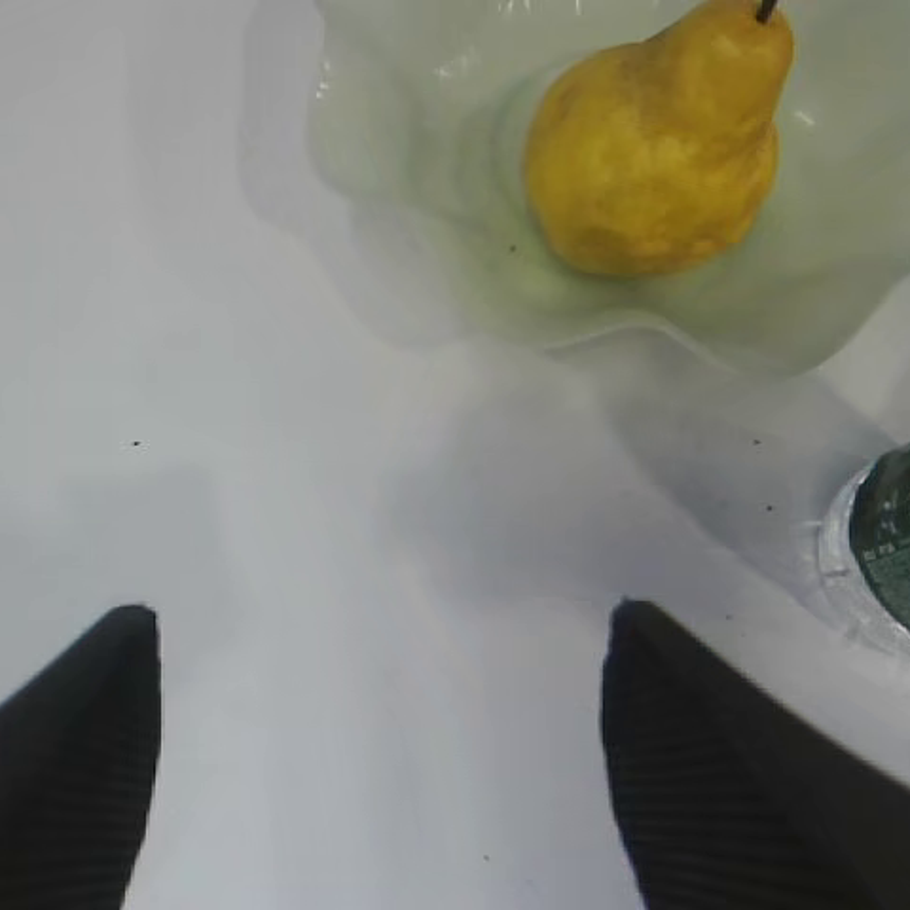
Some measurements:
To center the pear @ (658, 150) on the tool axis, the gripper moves 79 mm right and 50 mm up.
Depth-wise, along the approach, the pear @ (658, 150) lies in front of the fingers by 171 mm.
